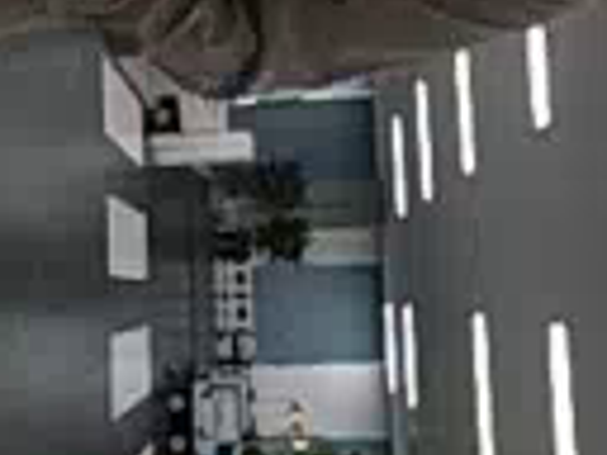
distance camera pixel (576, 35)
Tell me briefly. Pixel (576, 35) lies at roughly 5.95 m from the camera.
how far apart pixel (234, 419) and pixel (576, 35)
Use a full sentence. A straight line from pixel (234, 419) to pixel (576, 35) would be 5.10 m long.
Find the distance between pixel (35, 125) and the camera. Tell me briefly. Pixel (35, 125) has a depth from the camera of 4.70 m.
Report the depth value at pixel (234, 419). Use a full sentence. From the viewpoint of this photo, pixel (234, 419) is 9.67 m away.
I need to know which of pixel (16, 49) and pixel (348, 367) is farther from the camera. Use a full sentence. Looking at pixel (16, 49) and pixel (348, 367), the one further back is pixel (348, 367).
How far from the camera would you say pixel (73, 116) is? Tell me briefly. The distance between the lens and pixel (73, 116) is 5.59 m.
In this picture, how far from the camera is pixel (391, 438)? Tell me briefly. The picture puts pixel (391, 438) at a depth of 10.86 m.
